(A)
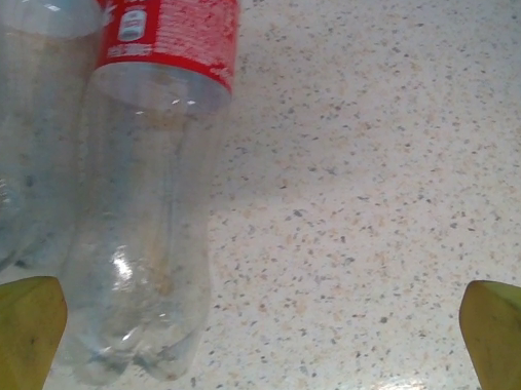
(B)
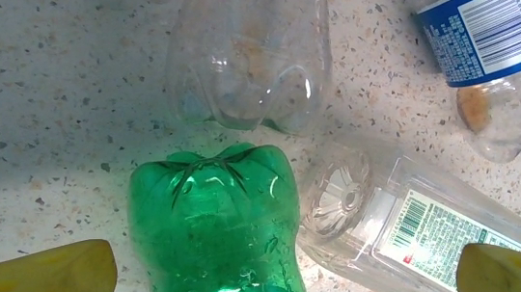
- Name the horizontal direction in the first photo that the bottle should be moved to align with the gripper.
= right
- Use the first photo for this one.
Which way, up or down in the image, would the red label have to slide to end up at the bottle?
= down
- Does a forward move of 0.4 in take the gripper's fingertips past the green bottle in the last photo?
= nope
